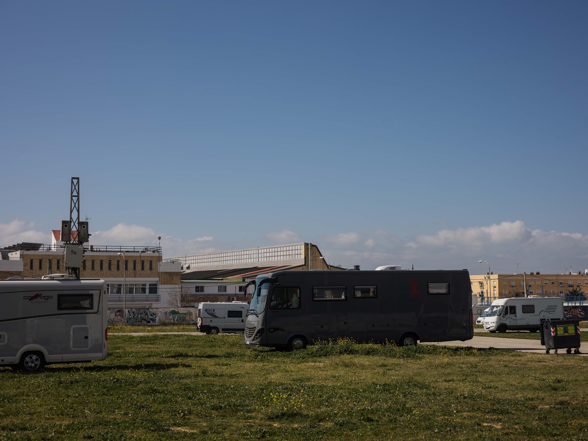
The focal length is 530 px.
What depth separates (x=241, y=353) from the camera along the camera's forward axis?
21.1 metres

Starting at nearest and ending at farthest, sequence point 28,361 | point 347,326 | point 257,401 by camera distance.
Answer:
1. point 257,401
2. point 28,361
3. point 347,326

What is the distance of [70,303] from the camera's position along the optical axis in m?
16.6

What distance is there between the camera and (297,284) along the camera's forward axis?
21.3 meters

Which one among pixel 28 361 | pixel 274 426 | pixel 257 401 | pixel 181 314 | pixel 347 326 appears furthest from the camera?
pixel 181 314

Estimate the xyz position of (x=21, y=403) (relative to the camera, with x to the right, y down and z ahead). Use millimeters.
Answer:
(-5186, 3481, 10269)

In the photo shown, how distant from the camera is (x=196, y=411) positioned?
9649mm

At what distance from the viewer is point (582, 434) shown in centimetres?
722

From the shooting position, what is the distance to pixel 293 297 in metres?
21.2

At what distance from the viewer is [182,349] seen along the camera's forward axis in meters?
23.6

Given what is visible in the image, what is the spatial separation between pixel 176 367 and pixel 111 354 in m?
5.41

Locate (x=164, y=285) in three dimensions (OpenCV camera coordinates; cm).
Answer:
(-1800, 905, 7436)

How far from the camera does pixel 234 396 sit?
11.1m

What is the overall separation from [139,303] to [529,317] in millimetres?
51019

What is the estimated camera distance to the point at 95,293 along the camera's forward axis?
1692 centimetres

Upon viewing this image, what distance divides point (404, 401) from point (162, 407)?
4.60m

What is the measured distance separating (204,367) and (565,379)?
399 inches

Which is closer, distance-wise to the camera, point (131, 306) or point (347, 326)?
point (347, 326)

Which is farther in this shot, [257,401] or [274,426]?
[257,401]

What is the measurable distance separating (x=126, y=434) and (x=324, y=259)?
63.4m

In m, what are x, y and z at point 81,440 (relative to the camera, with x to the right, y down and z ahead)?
(-3.02, 3.14, 7.66)

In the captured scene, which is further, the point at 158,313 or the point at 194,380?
the point at 158,313

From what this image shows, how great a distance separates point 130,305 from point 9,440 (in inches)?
2636
